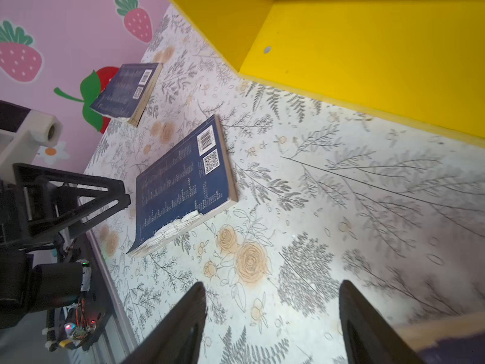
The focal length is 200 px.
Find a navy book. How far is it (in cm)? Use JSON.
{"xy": [122, 100], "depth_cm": 44.3}
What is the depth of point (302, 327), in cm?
17.1
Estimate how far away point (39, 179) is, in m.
0.184
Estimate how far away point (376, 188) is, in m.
0.170
